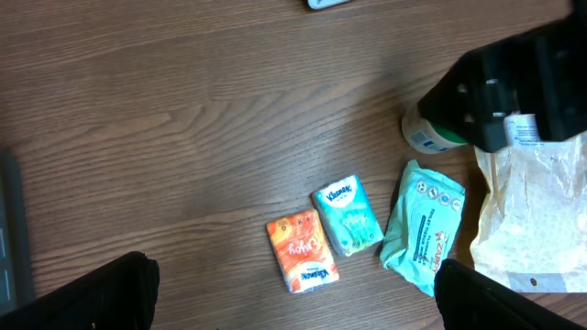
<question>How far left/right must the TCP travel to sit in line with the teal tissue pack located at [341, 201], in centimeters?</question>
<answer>5 cm to the right</answer>
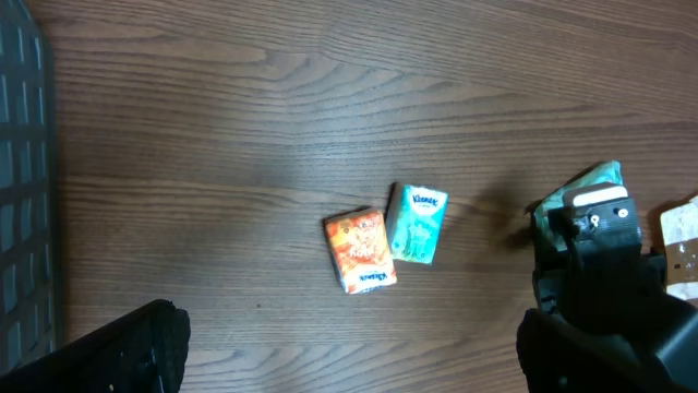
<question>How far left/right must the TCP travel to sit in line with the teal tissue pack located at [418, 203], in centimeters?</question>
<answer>6 cm to the right</answer>
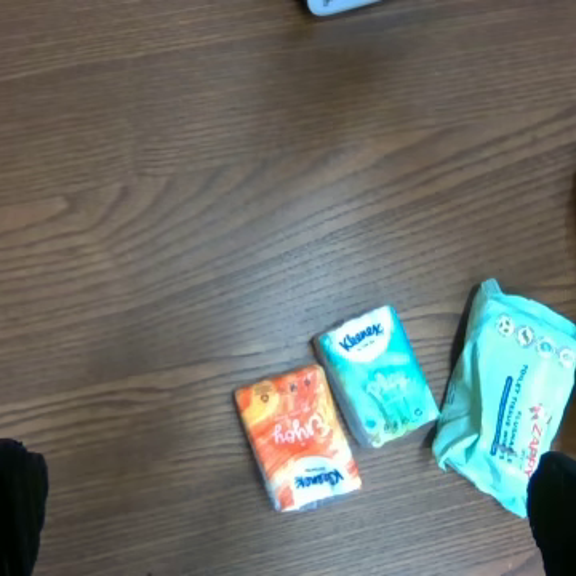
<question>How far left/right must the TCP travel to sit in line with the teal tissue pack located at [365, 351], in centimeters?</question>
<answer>5 cm to the right</answer>
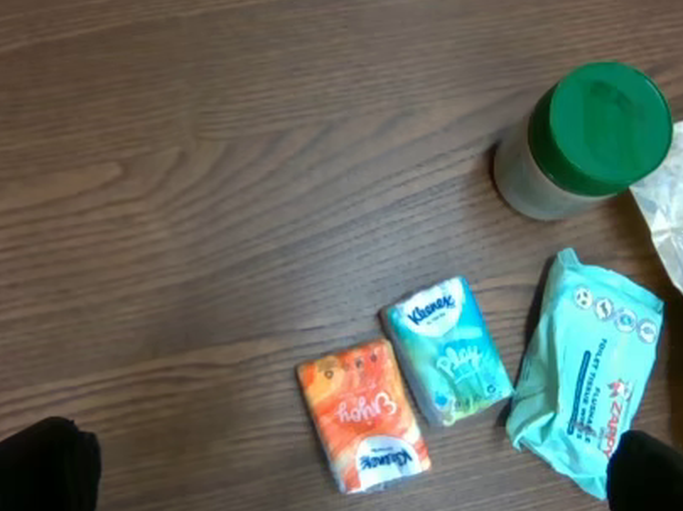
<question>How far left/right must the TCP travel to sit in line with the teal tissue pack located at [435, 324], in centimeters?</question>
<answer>5 cm to the right</answer>
